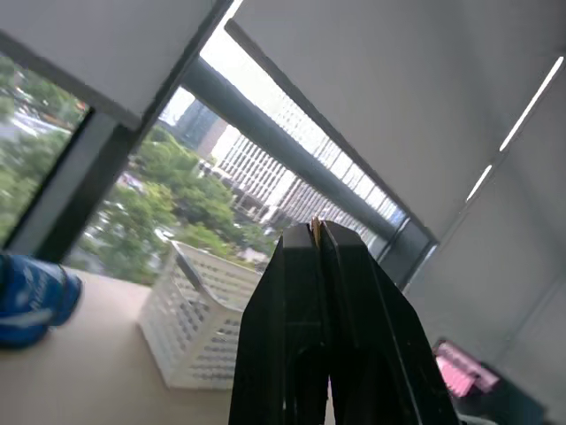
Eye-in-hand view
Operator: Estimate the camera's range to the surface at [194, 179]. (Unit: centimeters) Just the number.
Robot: 98.6
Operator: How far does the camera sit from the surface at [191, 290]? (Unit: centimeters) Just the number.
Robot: 43.7
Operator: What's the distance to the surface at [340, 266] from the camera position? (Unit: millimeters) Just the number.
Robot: 70
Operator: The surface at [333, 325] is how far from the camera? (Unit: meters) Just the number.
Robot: 0.065
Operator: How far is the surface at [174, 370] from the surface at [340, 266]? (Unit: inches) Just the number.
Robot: 16.8
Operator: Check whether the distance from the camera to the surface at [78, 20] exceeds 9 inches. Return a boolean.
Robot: true
